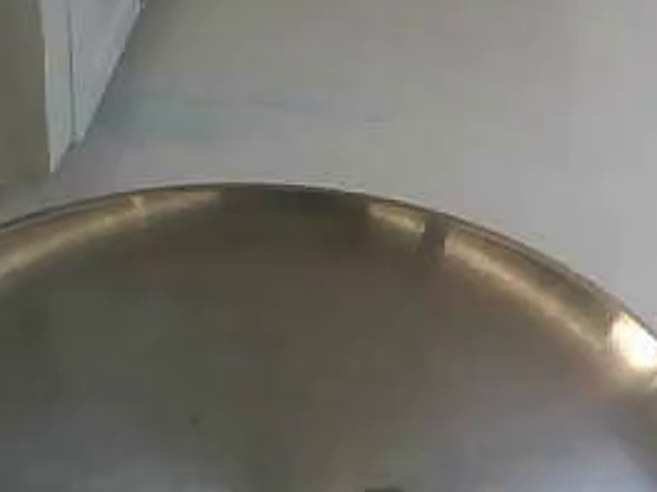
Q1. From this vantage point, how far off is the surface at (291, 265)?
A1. Approximately 40.7 centimeters.

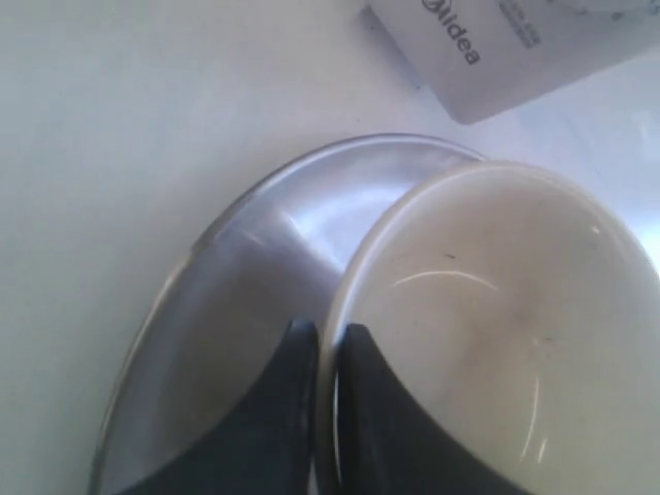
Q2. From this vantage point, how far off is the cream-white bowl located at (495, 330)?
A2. Approximately 17.9 centimeters.

